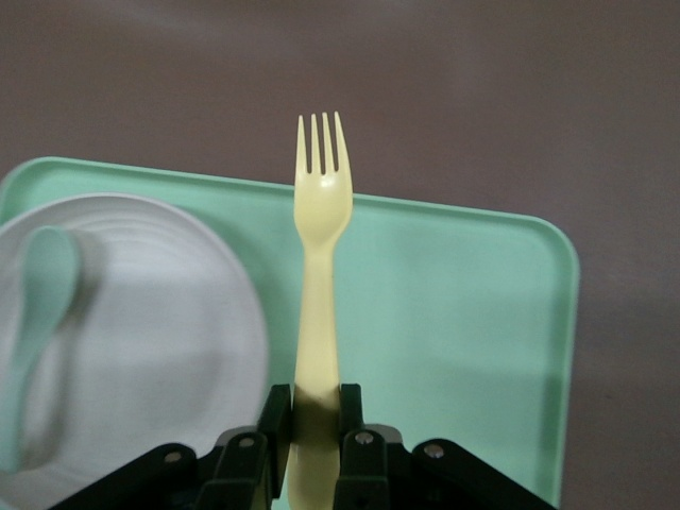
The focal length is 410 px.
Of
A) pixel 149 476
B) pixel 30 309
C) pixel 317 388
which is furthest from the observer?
pixel 30 309

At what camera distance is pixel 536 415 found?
26.5 cm

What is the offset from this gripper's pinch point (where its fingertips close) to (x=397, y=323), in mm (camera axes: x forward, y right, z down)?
(105, 47, -16)

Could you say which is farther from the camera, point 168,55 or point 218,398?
point 168,55

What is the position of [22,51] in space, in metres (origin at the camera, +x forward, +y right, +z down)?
(0.285, -0.224, -0.143)

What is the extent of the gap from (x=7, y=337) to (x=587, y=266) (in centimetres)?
37.8

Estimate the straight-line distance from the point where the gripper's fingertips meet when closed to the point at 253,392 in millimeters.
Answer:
111

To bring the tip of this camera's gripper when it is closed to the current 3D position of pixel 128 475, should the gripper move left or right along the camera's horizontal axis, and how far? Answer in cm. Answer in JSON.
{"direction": "left", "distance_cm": 4.3}

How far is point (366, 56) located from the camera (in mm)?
286

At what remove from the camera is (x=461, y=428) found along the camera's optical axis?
0.868 feet

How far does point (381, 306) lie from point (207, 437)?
0.138m

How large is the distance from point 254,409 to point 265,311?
0.062m

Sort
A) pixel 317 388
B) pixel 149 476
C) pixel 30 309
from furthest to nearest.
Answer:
pixel 30 309 → pixel 317 388 → pixel 149 476

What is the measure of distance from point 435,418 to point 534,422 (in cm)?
6.5

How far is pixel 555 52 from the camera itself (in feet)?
0.935

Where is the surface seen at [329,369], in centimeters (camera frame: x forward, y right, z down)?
(14.9, -0.5, 4.1)

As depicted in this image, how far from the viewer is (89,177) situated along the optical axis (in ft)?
0.903

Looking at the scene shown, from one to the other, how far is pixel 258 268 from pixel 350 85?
0.462ft

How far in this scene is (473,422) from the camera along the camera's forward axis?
10.43 inches

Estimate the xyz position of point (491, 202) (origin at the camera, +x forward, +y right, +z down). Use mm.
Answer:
(278, 101, -37)

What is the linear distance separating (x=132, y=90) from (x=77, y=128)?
0.046m

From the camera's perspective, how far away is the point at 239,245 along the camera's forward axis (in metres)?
0.272

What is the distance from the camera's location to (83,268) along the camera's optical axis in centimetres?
25.7

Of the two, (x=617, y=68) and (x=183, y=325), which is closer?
(x=183, y=325)

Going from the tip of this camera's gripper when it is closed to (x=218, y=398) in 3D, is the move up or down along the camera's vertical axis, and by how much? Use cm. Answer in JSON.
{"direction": "down", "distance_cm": 3.1}

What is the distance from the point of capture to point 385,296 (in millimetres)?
270
